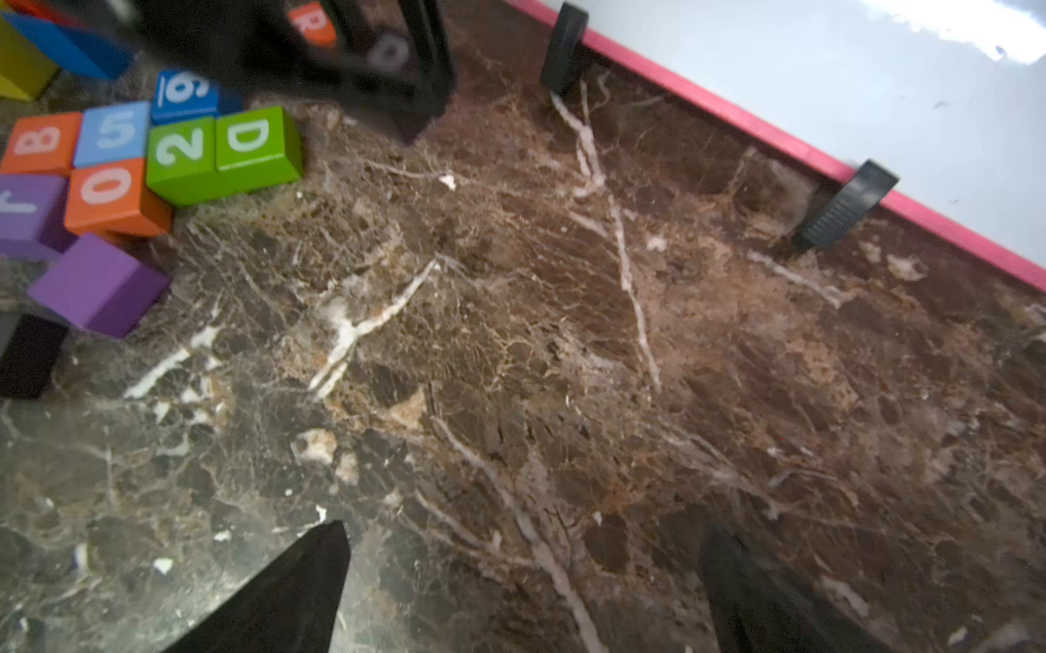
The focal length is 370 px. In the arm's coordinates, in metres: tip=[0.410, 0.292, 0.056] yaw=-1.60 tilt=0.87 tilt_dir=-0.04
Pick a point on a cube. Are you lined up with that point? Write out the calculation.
Cube: at (114, 205)
Where the gripper would land if lowered vertically: (517, 533)
Error right in the image ≈ -0.170 m
Error up in the image ≈ 0.115 m
Image right, in the arm's axes = (cos(yaw), sin(yaw)) = (cos(-1.60), sin(-1.60)) = (-0.029, -1.000)
Image up, in the arm's axes = (-sin(yaw), cos(yaw)) = (1.000, -0.029)
Move = error right × image right + error up × image up = -0.170 × (-0.029, -1.000) + 0.115 × (1.000, -0.029) = (0.120, 0.167) m
Target = tip + move = (0.410, 0.292) + (0.120, 0.167) = (0.530, 0.459) m
Distance to move = √(0.120² + 0.167²) = 0.206 m
Lined up (within 0.02 m)? 0.206 ≥ 0.02, so no
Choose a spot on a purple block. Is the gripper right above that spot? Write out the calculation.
Purple block: at (99, 287)
Where the gripper would land if lowered vertically: (517, 533)
Error right in the image ≈ -0.163 m
Error up in the image ≈ 0.079 m
Image right, in the arm's axes = (cos(yaw), sin(yaw)) = (cos(-1.60), sin(-1.60)) = (-0.029, -1.000)
Image up, in the arm's axes = (-sin(yaw), cos(yaw)) = (1.000, -0.029)
Move = error right × image right + error up × image up = -0.163 × (-0.029, -1.000) + 0.079 × (1.000, -0.029) = (0.084, 0.161) m
Target = tip + move = (0.410, 0.292) + (0.084, 0.161) = (0.494, 0.453) m
Distance to move = √(0.084² + 0.161²) = 0.182 m
Lined up (within 0.02 m)? 0.182 ≥ 0.02, so no
